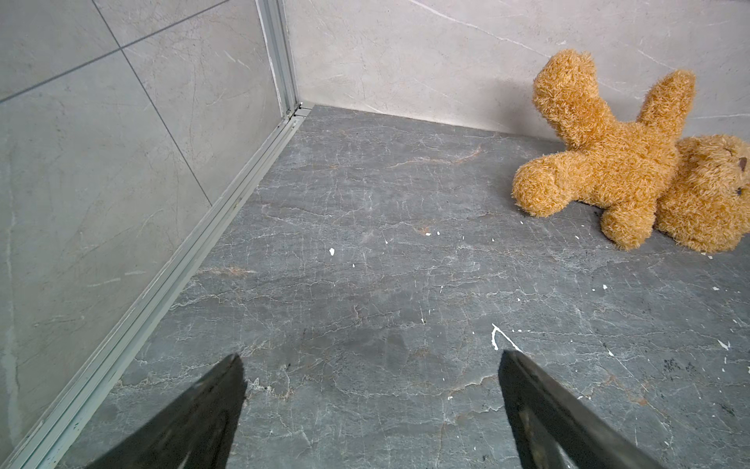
Sideways distance, fingertips to the brown teddy bear seen at (615, 170)?
right: 31.5 centimetres
I'd like the distance from the camera to the brown teddy bear seen at (615, 170).
34.2 centimetres
